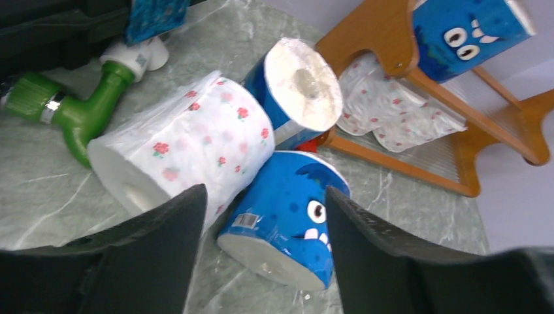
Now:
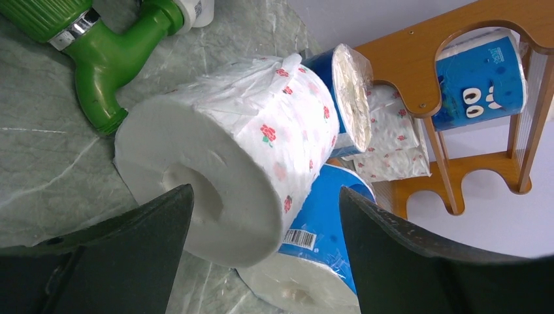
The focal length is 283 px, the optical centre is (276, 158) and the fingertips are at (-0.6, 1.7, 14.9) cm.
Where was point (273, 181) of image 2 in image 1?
[160, 182]
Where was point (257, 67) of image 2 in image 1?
[178, 94]
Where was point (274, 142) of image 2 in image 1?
[165, 154]
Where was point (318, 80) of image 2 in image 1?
[236, 86]
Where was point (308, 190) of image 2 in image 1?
[222, 181]
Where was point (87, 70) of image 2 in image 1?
[68, 132]
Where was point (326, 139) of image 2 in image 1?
[245, 135]
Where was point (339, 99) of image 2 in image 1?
[276, 92]
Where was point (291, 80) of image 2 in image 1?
[202, 96]
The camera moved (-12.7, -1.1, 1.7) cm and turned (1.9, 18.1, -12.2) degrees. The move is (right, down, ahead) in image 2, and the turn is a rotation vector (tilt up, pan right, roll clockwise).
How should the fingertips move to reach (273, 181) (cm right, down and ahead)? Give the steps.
Match in image 1: (160, 182)
Lens distortion: small
Corrected for the turn = (160, 182) rotated by (-1.9, -18.1, 12.2) degrees = (31, 156)
Disparity in x = 31 - 273 = -242 px
Pixels from centre = 31 - 276 = -245 px
Depth = (focal length * move right - pixels from centre * move ahead) / disparity = (283 * (-12.7) - (-245) * 1.7) / (-242) = (-3594.1 - (-416.5)) / (-242) = -3177.6 / (-242) = 13.1 cm
Right of the camera = (x - centre x) * depth / focal length = (273 - 276) * 13.1 / 283 = -0.1 cm
Down from the camera = (y - centre y) * depth / focal length = (181 - 158) * 13.1 / 283 = 1.1 cm
From the fingertips = (right, down, depth) - fingertips = (-0.1, 1.1, 13.1) - (-0.6, 1.7, 14.9) = (0.5, -0.6, -1.8) cm
Between the fingers? no
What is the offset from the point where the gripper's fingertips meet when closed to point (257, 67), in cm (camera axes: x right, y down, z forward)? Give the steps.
Match in image 1: (178, 94)
Lens distortion: small
Corrected for the turn = (178, 94) rotated by (-1.9, -18.1, 12.2) degrees = (83, 61)
Disparity in x = 83 - 257 = -174 px
Pixels from centre = 83 - 276 = -193 px
Depth = (focal length * move right - pixels from centre * move ahead) / disparity = (283 * (-12.7) - (-193) * 1.7) / (-174) = (-3594.1 - (-328.1)) / (-174) = -3266 / (-174) = 18.8 cm
Right of the camera = (x - centre x) * depth / focal length = (257 - 276) * 18.8 / 283 = -1.3 cm
Down from the camera = (y - centre y) * depth / focal length = (67 - 158) * 18.8 / 283 = -6.0 cm
From the fingertips = (right, down, depth) - fingertips = (-1.3, -6.0, 18.8) - (-0.6, 1.7, 14.9) = (-0.7, -7.7, 3.9) cm
Between the fingers? no
